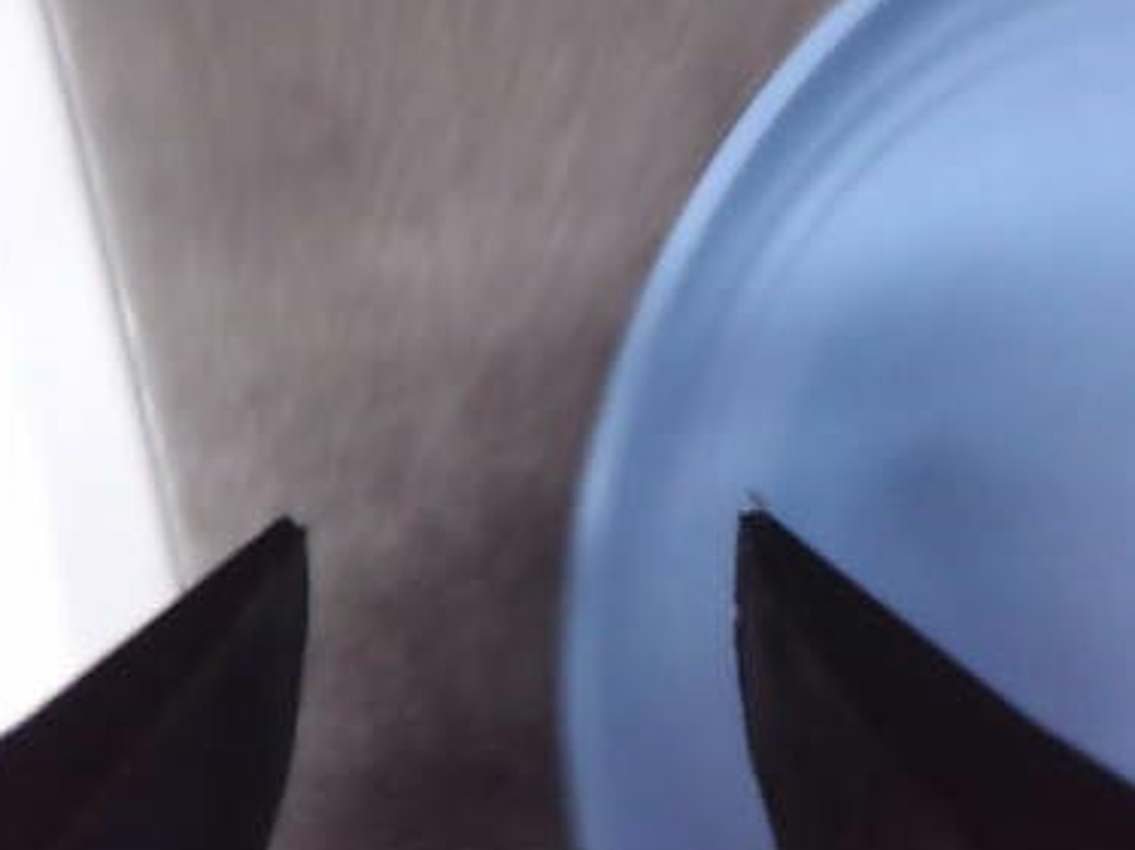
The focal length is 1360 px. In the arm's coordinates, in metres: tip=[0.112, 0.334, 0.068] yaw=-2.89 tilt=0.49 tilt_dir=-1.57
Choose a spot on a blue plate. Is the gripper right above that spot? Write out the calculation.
Blue plate: pixel (1057, 292)
Where the gripper would land: (477, 513)
Gap right in the image ≈ 0.073 m
Gap up in the image ≈ 0.029 m
Image right, in the arm's axes = (cos(yaw), sin(yaw)) = (cos(-2.89), sin(-2.89)) = (-0.969, -0.249)
Image up, in the arm's axes = (-sin(yaw), cos(yaw)) = (0.249, -0.969)
Move = gap right × image right + gap up × image up = 0.073 × (-0.969, -0.249) + 0.029 × (0.249, -0.969) = (-0.064, -0.046) m
Goal = tip + move = (0.112, 0.334) + (-0.064, -0.046) = (0.048, 0.288) m
Distance to move = √((-0.064)² + (-0.046)²) = 0.079 m
Lined up (within 0.02 m)? 0.079 ≥ 0.02, so no
